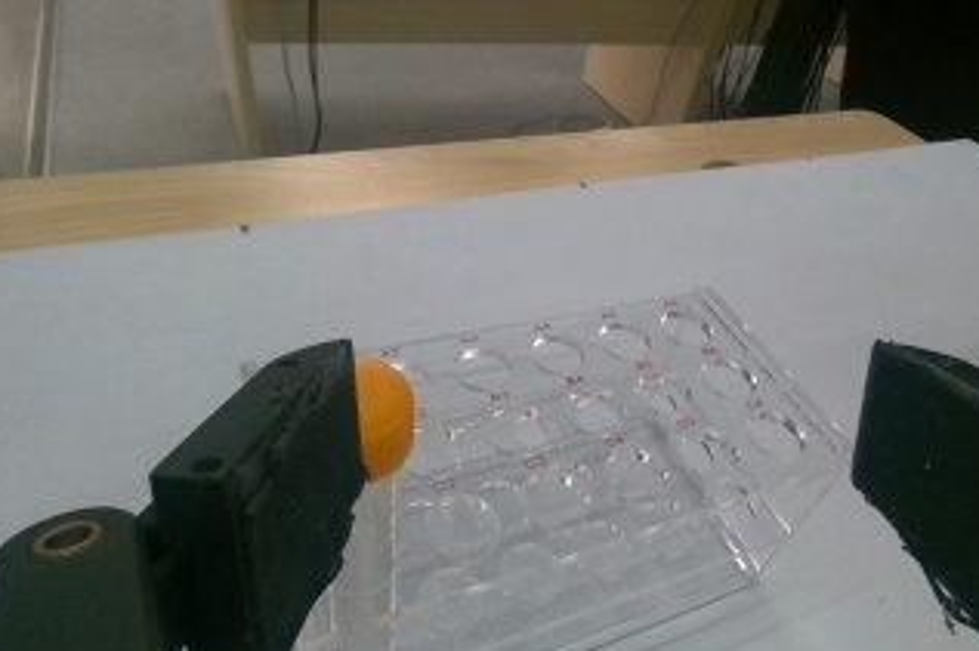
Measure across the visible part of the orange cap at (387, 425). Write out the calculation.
Actual size ≈ 1.9 cm
Endpoints: (382, 363), (391, 474)
Apparent size = √((391 - 382)² + (474 - 363)²) = 111 px
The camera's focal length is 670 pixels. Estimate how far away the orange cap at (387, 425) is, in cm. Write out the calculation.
Depth = focal length · actual size / apparent size = 670 · 1.9 / 111 = 11.5 cm
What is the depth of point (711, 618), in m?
0.228
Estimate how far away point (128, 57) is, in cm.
201.2
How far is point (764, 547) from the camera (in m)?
0.228
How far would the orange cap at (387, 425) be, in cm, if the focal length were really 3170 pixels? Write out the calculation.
Depth = focal length · actual size / apparent size = 3170 · 1.9 / 111 = 54.3 cm
